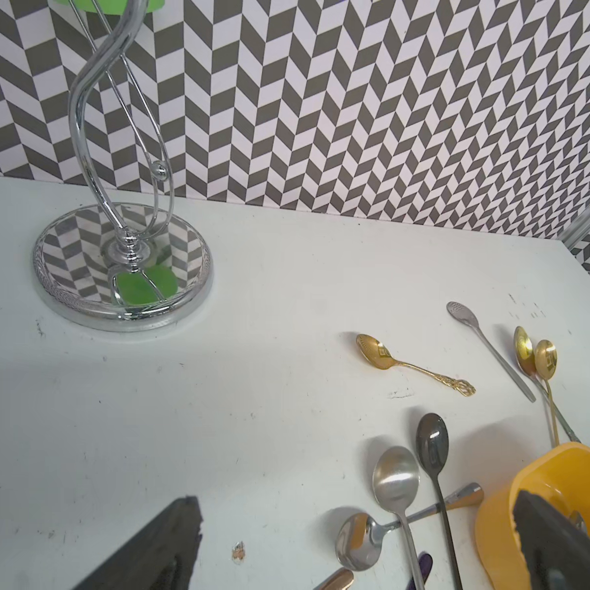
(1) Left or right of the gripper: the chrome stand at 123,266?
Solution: left
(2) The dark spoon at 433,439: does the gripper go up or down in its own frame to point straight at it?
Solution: down
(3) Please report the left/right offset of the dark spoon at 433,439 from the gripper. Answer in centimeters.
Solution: 9.1 to the right
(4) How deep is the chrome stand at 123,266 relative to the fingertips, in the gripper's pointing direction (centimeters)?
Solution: 25.3
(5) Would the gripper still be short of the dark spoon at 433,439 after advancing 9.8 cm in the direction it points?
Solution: yep
